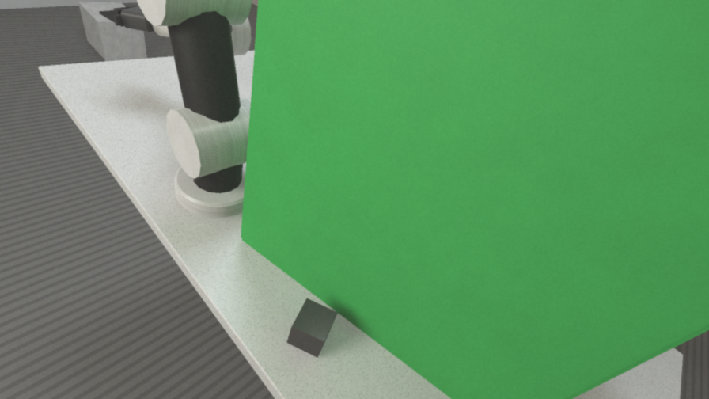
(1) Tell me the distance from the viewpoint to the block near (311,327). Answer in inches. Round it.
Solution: ~18 in
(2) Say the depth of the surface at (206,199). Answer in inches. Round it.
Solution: ~23 in
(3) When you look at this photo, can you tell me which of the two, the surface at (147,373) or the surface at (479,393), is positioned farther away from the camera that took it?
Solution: the surface at (147,373)
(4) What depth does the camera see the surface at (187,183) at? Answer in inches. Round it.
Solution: ~24 in
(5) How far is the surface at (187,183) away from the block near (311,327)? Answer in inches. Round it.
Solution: ~13 in
